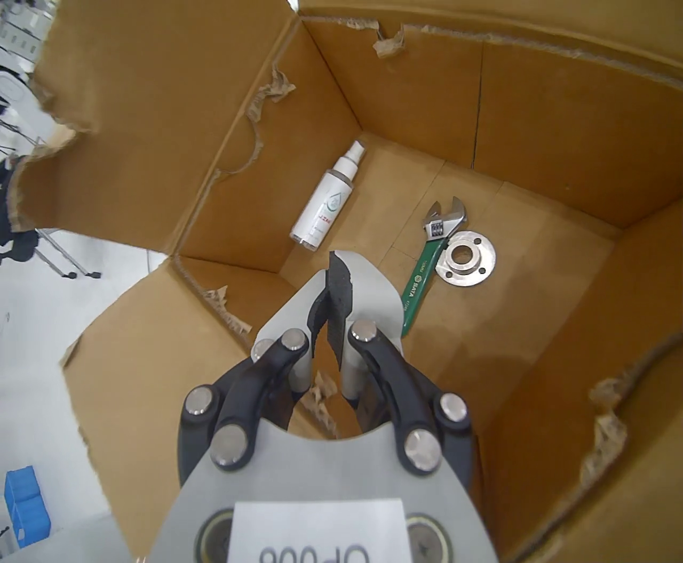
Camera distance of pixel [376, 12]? Depth: 151 millimetres.
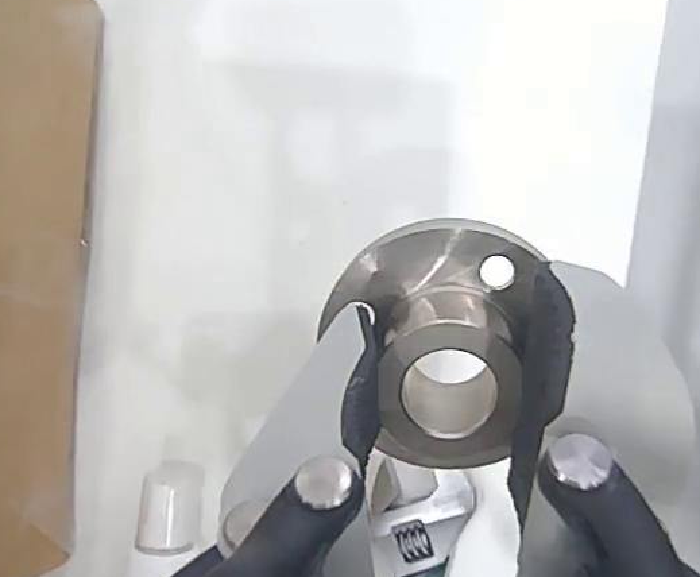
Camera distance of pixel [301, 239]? Depth: 259 millimetres.
